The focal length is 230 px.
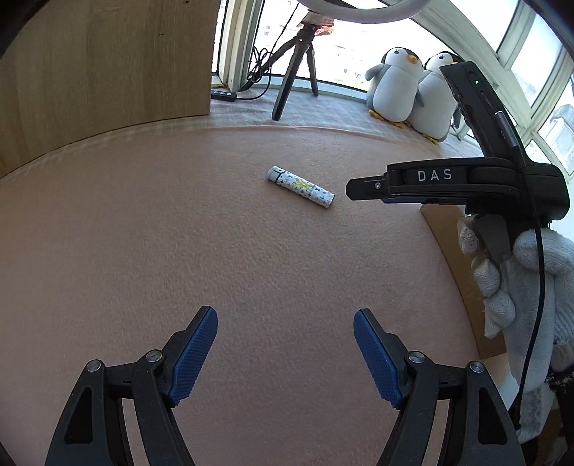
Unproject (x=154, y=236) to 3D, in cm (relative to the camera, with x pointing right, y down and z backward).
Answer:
(-12.8, 0.1, -19.5)

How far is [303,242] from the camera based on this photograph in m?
0.23

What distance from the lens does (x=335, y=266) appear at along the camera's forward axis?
22.1cm

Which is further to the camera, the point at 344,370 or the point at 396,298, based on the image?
the point at 396,298

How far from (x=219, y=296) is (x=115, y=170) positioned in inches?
8.74

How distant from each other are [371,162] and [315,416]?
1.159 feet

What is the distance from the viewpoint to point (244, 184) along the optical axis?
256mm

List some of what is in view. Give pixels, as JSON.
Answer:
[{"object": "pale knitted glove", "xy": [526, 288]}]

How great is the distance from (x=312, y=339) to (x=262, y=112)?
368mm

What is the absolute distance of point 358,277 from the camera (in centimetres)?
22.0

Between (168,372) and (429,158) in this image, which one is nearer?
(168,372)

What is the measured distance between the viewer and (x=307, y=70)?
45.2 cm

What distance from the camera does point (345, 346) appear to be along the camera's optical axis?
17.8 cm

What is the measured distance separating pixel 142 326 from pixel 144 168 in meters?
0.19

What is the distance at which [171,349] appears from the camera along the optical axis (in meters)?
0.07

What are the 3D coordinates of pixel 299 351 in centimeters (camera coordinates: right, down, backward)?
(1.0, 9.6, -16.8)

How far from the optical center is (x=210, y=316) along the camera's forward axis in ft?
0.34

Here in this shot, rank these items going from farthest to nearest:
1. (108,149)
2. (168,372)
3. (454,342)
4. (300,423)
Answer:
(108,149) → (454,342) → (300,423) → (168,372)
